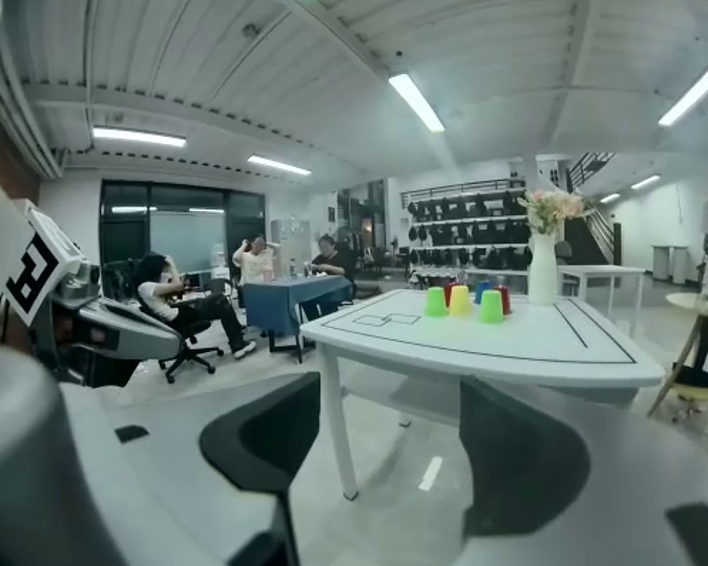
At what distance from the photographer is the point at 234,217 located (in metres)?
4.77

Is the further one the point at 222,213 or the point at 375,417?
the point at 222,213

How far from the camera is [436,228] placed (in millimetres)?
3322

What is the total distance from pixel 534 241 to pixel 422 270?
2637 mm

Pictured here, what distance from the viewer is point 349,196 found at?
5407 mm

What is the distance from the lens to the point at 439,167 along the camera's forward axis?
3885 mm

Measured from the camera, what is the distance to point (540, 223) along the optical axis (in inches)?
19.90

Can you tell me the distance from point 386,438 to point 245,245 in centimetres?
281.3

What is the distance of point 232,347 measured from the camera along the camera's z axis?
2096 millimetres

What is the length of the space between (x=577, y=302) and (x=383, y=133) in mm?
3563

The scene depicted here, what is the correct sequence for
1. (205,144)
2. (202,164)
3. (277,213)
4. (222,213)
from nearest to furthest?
1. (205,144)
2. (202,164)
3. (222,213)
4. (277,213)

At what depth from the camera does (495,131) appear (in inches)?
100.43

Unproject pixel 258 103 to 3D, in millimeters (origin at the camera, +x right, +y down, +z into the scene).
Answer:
(-1272, -2202, 2122)

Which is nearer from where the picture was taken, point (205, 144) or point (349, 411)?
point (349, 411)

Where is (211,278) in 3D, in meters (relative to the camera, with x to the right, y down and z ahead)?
(-2.956, -0.064, 4.128)

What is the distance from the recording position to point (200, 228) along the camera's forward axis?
165.05 inches

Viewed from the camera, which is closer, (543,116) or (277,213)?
(543,116)

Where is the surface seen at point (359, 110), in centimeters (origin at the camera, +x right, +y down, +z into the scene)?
(0.9, -231.6, 240.7)

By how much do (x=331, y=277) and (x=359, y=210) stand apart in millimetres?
3682

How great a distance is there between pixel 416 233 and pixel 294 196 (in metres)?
3.84

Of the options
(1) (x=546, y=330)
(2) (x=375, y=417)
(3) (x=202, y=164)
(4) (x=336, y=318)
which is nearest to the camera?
(1) (x=546, y=330)

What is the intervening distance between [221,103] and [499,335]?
135.07 inches

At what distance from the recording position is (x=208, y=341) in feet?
8.30
